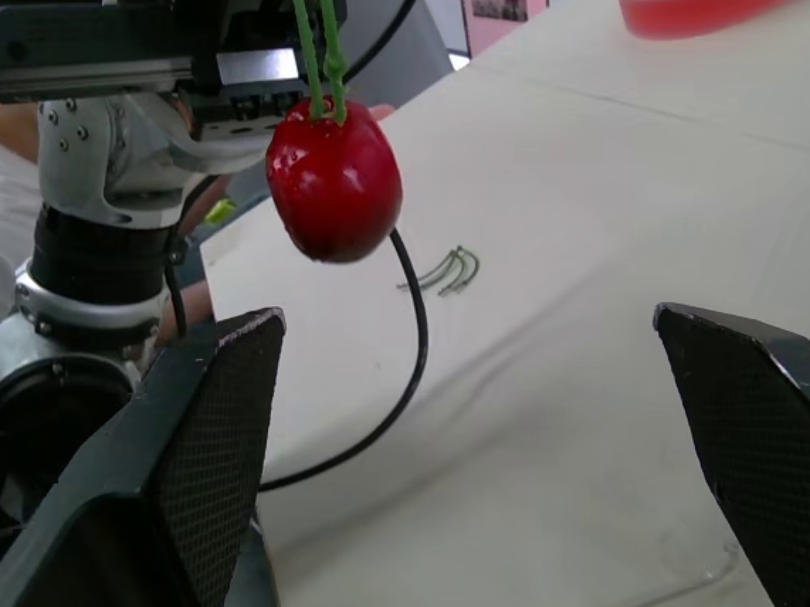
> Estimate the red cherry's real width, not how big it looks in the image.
0.025 m
